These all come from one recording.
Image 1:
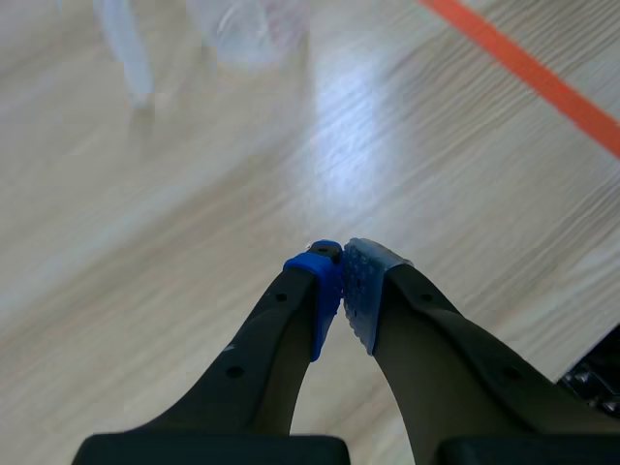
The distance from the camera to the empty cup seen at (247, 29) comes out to 26.9 cm.
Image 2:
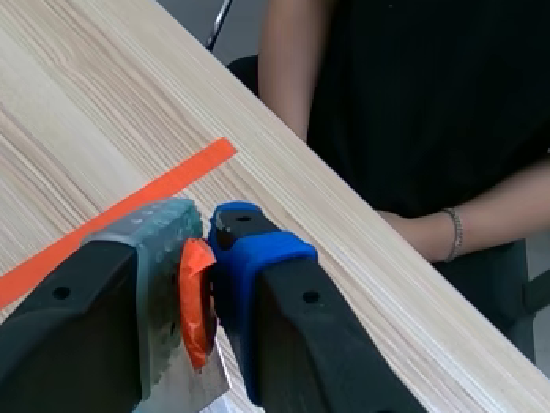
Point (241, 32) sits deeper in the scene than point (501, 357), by 50.0 cm.
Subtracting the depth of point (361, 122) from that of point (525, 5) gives -11.5 cm.
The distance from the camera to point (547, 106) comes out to 65.5 cm.
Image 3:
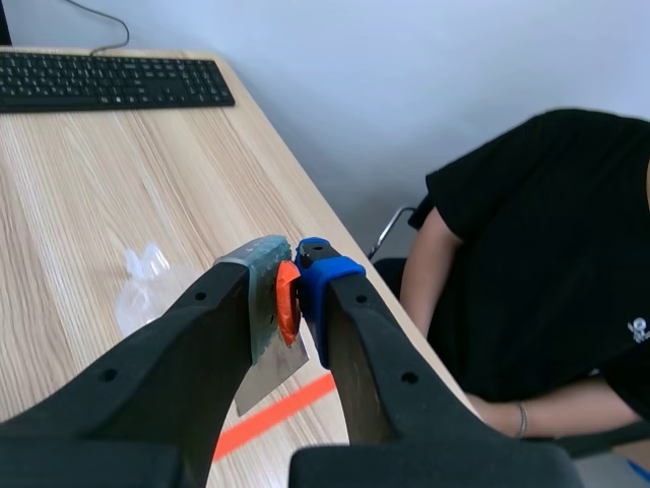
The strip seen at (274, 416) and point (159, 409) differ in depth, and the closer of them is point (159, 409).
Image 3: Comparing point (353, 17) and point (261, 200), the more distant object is point (353, 17).
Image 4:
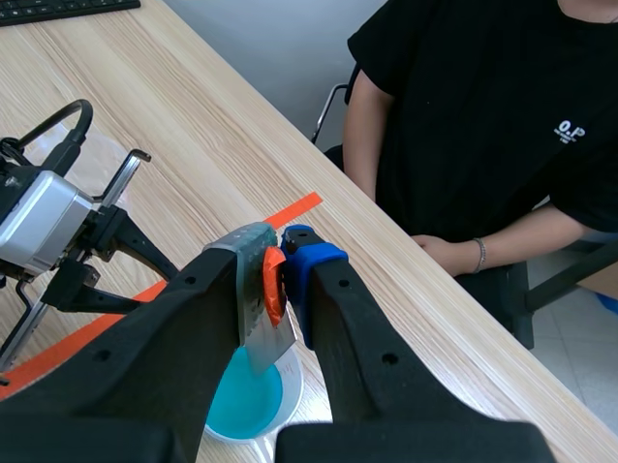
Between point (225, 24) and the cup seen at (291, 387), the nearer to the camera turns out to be the cup seen at (291, 387).
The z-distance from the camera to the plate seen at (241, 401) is 36.0 cm.
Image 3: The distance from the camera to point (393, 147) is 90.4 cm.
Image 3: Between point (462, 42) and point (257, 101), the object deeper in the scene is point (257, 101).
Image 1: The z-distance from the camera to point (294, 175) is 23.2 cm.
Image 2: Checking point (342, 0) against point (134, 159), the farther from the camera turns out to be point (342, 0).
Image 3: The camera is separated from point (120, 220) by 50.0 cm.
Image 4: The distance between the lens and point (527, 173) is 59.2 cm.
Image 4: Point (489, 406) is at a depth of 42.8 cm.
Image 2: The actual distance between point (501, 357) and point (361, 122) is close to 30.9 cm.
